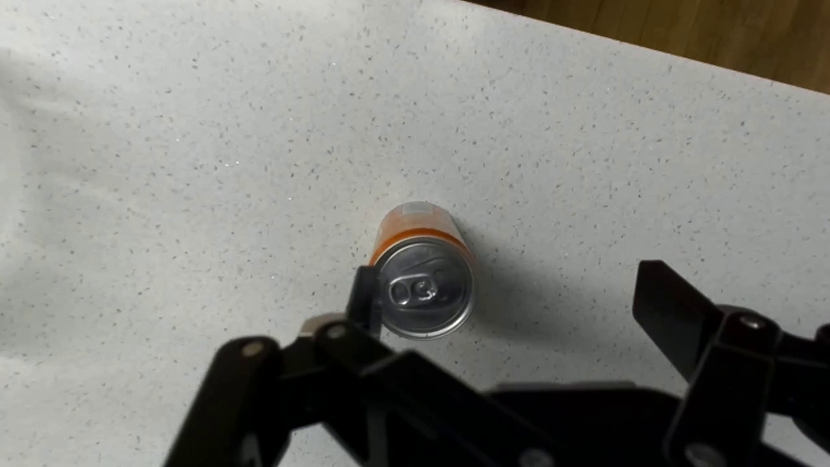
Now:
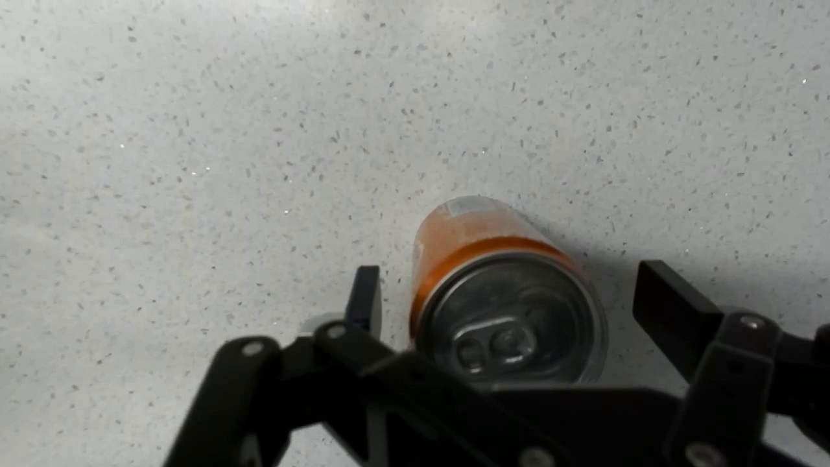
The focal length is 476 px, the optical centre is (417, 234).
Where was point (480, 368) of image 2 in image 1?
[405, 302]
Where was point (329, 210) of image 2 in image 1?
[321, 201]
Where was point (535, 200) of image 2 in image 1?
[465, 209]
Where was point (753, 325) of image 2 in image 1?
on the gripper
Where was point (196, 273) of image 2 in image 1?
[220, 235]
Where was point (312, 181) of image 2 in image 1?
[311, 179]
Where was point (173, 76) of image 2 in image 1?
[220, 95]
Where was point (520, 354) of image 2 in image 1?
[428, 296]
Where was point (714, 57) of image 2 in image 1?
[593, 126]
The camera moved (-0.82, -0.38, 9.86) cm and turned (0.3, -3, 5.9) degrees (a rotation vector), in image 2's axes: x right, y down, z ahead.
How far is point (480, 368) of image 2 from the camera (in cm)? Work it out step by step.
Same point in image 1: (405, 302)
Lens distortion: small
Corrected for the turn = (405, 302) rotated by (-0.3, 3, -5.9) degrees = (437, 304)
Shift in y = 304 - 368 = -64 px
Pixels from centre = 304 - 234 = 70 px
Depth = (focal length * move down - pixels from centre * move ahead) / shift = (476 * (-0.38) - 70 * 9.86) / (-64) = (-180.88 - 690.2) / (-64) = -871.08 / (-64) = 13.6 cm
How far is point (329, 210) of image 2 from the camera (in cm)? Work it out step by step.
Same point in image 1: (321, 201)
Lens distortion: small
Corrected for the turn = (321, 201) rotated by (-0.3, 3, -5.9) degrees = (344, 212)
Shift in x = 344 - 329 = 15 px
Pixels from centre = 344 - 417 = -73 px
Depth = (focal length * move right - pixels from centre * move ahead) / shift = (476 * (-0.82) - (-73) * 9.86) / 15 = (-390.32 - (-719.78)) / 15 = 329.46 / 15 = 22.0 cm
